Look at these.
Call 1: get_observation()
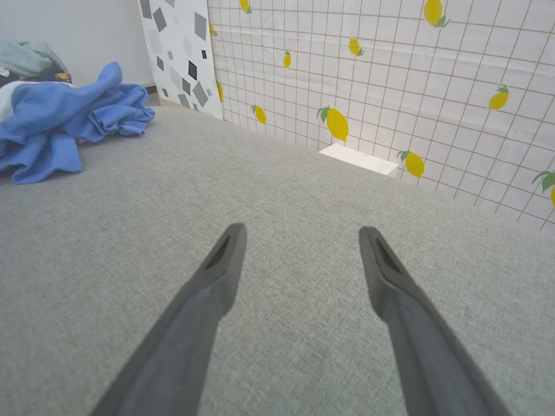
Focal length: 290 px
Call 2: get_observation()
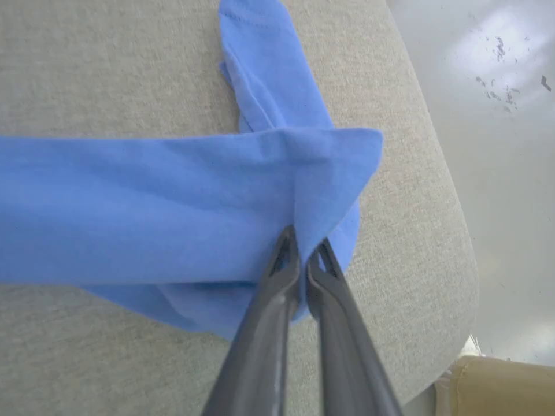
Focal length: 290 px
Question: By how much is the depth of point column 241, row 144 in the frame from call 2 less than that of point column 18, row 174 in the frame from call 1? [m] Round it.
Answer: 0.15 m

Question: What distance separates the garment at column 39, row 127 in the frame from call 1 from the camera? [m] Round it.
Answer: about 0.28 m

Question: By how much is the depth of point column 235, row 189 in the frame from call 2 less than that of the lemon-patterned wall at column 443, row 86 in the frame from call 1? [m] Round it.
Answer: 0.49 m

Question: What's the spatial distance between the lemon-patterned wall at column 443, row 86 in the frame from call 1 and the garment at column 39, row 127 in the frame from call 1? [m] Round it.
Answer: about 0.72 m

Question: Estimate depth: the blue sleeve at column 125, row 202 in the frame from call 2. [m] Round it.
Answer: about 0.12 m

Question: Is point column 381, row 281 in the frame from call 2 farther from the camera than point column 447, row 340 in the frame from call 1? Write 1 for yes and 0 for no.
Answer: 1

